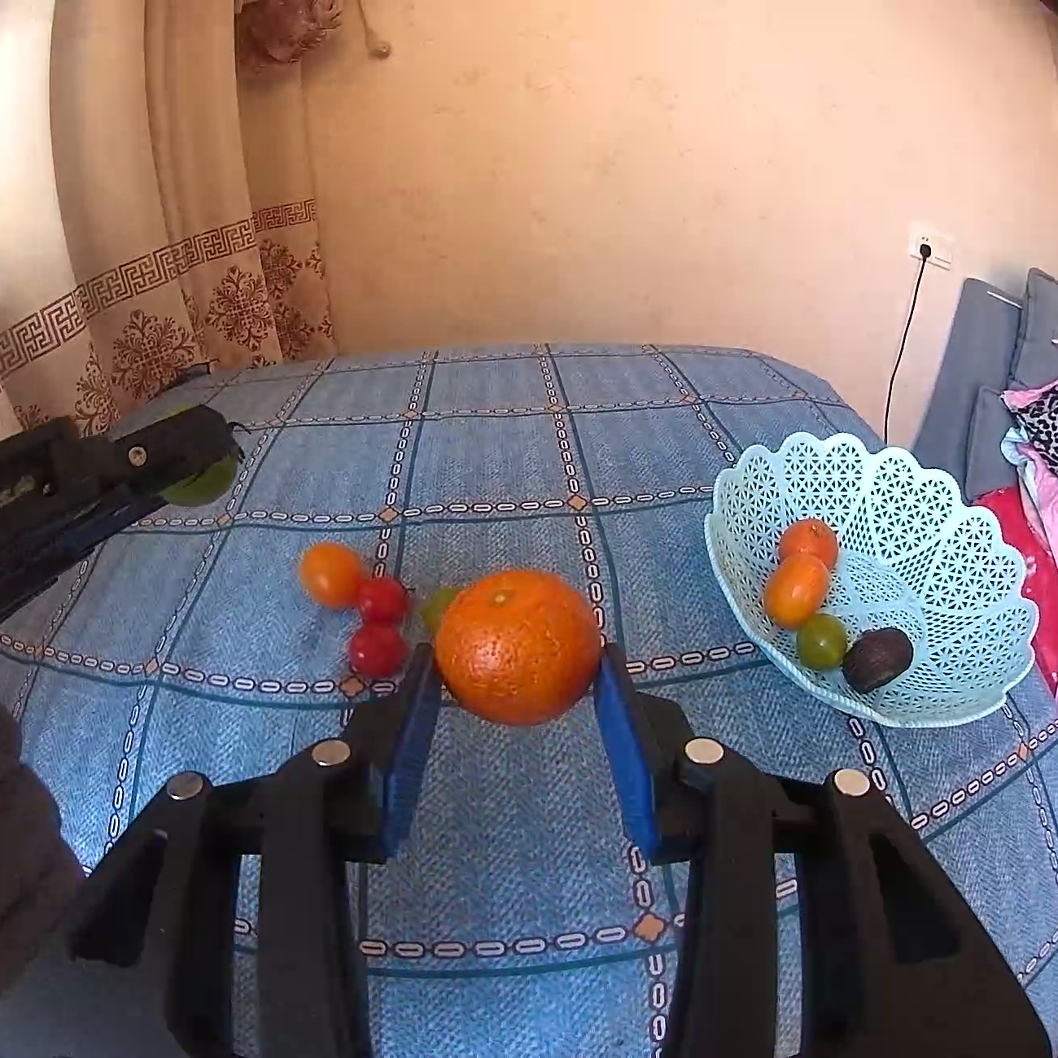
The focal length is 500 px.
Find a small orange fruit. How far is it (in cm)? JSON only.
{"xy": [329, 574], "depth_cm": 25.8}
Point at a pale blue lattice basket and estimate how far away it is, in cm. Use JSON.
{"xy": [925, 521], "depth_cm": 25.7}
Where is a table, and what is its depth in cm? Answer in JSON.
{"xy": [518, 424], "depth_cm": 40.7}
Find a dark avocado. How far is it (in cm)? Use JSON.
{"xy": [877, 657], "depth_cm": 19.1}
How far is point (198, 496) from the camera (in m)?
0.136
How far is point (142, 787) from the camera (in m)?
0.176
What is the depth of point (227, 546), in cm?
30.1
